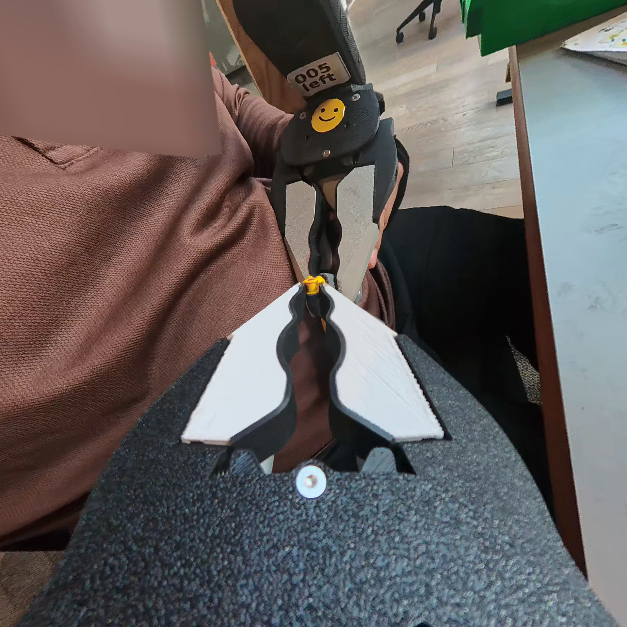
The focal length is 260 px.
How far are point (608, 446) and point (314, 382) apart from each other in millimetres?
152

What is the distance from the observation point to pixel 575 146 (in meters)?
0.211

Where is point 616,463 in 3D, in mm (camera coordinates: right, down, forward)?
(132, 66, 115)

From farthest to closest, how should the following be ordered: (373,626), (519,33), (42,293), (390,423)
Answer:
(519,33), (42,293), (390,423), (373,626)

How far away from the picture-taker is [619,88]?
8.78 inches

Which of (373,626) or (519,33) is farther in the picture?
(519,33)

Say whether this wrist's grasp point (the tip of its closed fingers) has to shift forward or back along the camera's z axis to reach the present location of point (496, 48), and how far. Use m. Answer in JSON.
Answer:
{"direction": "forward", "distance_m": 0.173}

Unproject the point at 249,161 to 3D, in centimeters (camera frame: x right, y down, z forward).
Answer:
(-5.3, -12.6, 21.9)

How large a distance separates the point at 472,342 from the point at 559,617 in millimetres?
382

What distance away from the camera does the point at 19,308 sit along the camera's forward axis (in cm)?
10.2

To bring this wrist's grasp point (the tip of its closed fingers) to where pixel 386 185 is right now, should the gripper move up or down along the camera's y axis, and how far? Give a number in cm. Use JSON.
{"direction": "up", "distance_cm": 6.8}

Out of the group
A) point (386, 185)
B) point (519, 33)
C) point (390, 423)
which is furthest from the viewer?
point (519, 33)

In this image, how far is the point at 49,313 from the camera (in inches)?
4.23

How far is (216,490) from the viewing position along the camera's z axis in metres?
0.050

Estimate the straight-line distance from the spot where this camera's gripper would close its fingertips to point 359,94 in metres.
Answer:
0.143

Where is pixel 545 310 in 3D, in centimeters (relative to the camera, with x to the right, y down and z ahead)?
(14.4, -0.2, 16.3)

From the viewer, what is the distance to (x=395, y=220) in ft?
1.230

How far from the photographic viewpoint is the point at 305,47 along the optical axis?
148 mm

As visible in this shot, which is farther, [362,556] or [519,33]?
[519,33]

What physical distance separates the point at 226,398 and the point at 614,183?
281 millimetres

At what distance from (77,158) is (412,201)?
1.316m

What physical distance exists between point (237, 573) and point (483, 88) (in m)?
2.142

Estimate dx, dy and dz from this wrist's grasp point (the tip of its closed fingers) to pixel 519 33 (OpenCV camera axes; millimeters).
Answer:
(243, -316, 157)

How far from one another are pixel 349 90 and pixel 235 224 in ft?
0.411

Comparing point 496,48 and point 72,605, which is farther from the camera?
point 496,48

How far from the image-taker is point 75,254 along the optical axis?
11.5 centimetres

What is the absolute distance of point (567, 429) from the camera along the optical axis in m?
0.127
